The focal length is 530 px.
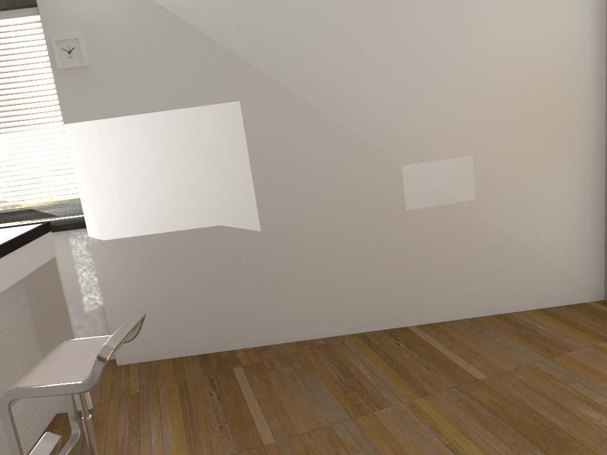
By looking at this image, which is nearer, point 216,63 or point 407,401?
point 407,401

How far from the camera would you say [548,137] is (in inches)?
134

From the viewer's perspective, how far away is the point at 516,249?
3.57 m

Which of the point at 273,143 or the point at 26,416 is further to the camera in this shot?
the point at 273,143

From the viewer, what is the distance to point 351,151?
3370 millimetres

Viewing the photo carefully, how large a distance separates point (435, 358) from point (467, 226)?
916 mm

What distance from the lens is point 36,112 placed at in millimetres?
3514

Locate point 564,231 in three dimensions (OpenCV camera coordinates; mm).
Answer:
(1762, 26, 3556)

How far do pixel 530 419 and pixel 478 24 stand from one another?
7.49ft

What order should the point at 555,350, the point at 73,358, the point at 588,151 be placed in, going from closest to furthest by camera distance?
the point at 73,358 → the point at 555,350 → the point at 588,151

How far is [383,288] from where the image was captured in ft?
11.8

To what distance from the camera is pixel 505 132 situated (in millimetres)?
3389

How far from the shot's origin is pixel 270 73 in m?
3.24

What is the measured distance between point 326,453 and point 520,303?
75.9 inches

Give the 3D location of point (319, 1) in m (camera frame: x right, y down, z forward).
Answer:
(0.09, -1.36, 3.16)

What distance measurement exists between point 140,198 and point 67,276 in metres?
0.79

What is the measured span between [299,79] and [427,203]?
1.16m

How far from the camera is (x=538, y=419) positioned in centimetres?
249

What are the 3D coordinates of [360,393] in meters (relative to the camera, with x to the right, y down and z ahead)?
(0.31, 0.91, 2.90)

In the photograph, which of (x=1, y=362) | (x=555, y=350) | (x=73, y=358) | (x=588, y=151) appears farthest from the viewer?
(x=588, y=151)

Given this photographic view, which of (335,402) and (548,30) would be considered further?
(548,30)

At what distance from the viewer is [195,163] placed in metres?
3.34

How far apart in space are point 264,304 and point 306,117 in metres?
1.28
